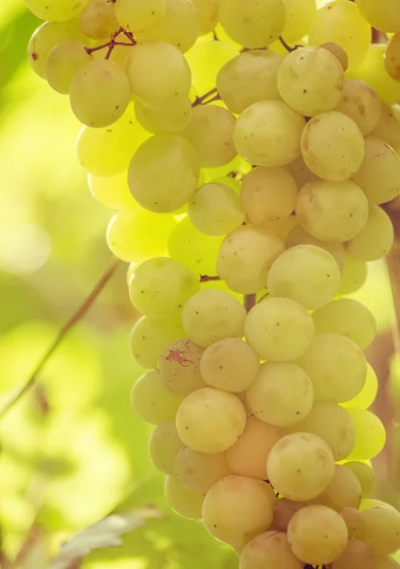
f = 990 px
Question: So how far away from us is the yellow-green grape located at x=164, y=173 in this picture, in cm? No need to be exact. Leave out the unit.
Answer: 23

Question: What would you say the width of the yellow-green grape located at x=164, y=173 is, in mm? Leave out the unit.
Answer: 16

